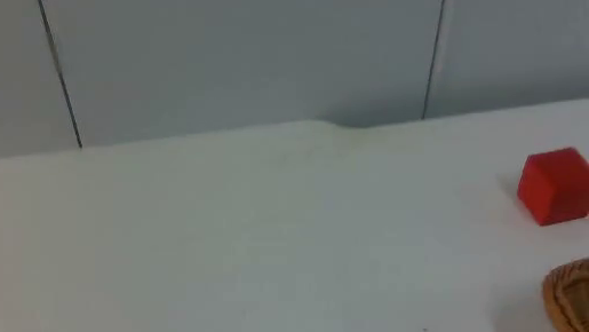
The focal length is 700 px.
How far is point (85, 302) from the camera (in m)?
0.63
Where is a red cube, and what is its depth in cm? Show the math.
Location: (555, 186)
Edge pixels: (552, 151), (552, 223)
Apparent span = 223 − 151 = 72 px
True span ≈ 6.8 cm
Distance from the camera = focal length × true span ÷ apparent span = 700 × 6.8 ÷ 72 = 66.1 cm
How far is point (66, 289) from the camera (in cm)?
64.4
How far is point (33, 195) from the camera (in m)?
0.74
